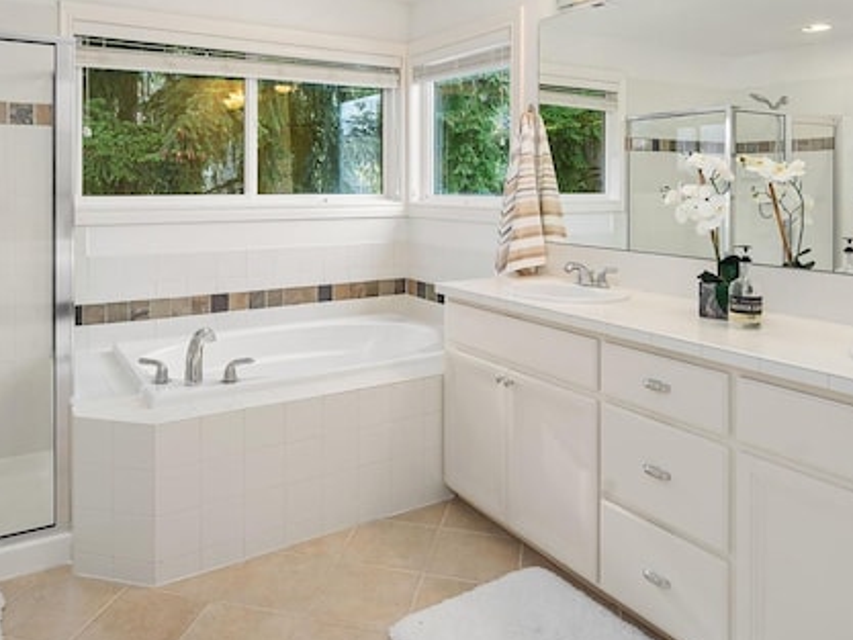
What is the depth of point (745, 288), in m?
1.93
